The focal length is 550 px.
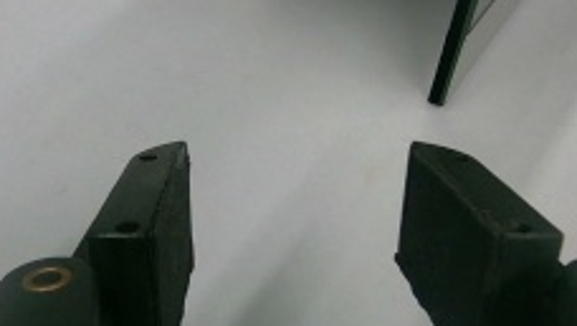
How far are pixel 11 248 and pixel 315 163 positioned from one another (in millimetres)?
89

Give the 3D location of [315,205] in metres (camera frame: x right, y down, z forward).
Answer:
(0.008, 0.013, 0.162)

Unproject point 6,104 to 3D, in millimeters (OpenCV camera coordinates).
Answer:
(-82, -17, 158)

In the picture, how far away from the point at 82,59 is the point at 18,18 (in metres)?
0.025

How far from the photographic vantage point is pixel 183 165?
0.109 m

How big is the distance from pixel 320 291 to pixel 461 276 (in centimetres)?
6.9

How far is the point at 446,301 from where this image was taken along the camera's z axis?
0.288ft

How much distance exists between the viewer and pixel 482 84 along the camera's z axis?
0.659 ft

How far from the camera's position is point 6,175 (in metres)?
0.147

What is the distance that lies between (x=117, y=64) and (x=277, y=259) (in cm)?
8.0

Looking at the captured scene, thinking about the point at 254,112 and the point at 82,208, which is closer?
the point at 82,208

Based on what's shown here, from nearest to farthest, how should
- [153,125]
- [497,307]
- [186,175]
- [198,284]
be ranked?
[497,307], [186,175], [198,284], [153,125]

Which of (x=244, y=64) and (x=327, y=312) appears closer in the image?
(x=327, y=312)

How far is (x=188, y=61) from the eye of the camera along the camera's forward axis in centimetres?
18.0

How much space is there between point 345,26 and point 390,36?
17 millimetres

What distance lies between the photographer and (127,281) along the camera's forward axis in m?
0.078

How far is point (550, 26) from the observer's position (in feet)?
0.739

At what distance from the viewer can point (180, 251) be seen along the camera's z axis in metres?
0.099

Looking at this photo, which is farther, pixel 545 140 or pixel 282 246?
pixel 545 140

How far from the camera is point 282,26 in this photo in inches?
7.75

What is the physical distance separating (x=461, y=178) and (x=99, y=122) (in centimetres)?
11.0

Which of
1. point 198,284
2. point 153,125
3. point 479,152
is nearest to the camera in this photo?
point 198,284

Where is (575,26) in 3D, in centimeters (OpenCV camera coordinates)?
(11.4, -5.4, 22.8)
